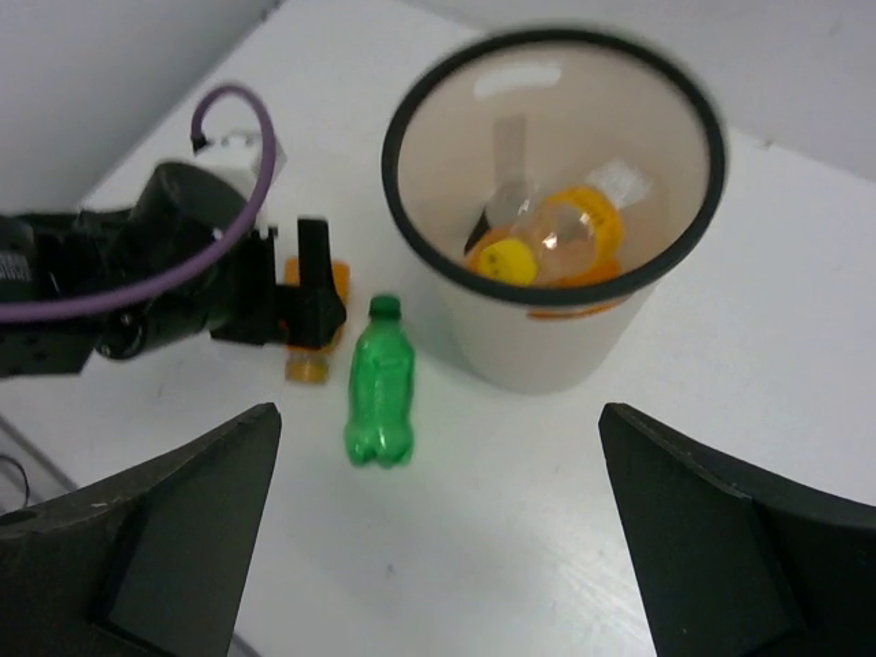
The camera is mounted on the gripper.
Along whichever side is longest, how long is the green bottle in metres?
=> approximately 0.157 m
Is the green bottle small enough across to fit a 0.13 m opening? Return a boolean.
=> true
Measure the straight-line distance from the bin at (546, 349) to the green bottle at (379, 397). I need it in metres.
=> approximately 0.175 m
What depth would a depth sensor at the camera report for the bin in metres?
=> approximately 0.361 m
